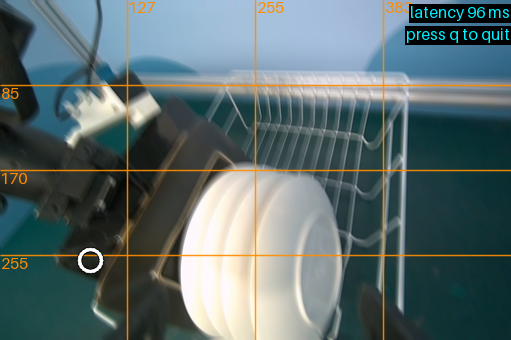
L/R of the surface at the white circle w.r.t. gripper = left
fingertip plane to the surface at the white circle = 8.5 cm
